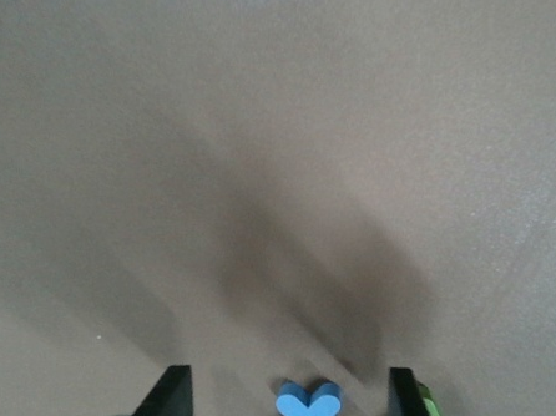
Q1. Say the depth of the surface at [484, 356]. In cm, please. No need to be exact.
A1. Roughly 15 cm.

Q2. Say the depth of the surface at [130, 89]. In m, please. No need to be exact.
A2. 0.15 m, roughly.

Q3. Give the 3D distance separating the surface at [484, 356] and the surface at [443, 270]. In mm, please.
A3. They're about 34 mm apart.

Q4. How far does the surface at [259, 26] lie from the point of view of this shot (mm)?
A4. Roughly 144 mm.

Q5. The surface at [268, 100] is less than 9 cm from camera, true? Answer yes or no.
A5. No.

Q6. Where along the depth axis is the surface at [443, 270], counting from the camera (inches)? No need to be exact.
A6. 6 in from the camera.

